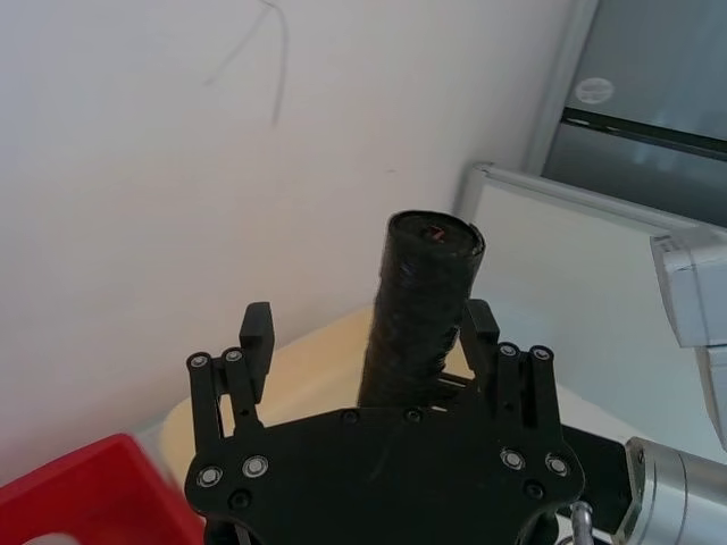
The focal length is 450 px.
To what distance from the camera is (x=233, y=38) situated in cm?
37.0

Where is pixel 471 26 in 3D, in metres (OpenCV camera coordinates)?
(0.154, -0.349, 0.623)

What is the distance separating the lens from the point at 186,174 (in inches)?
15.48

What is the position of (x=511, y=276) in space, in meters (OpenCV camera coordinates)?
(0.260, 0.003, 0.777)

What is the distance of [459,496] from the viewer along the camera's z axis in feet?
0.326

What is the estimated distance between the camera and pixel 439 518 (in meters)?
0.095

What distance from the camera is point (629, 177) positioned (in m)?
0.902

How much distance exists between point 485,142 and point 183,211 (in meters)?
0.579

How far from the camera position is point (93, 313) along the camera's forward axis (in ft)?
1.248

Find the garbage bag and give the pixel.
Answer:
(422, 302)

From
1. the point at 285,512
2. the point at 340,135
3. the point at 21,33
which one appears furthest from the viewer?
the point at 340,135

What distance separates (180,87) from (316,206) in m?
0.212

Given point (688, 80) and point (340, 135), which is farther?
point (688, 80)

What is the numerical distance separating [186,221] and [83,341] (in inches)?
5.34

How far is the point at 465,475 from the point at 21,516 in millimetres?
411

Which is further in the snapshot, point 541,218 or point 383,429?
point 541,218

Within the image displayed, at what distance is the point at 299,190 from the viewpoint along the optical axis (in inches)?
19.80

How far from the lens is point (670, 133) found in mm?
842
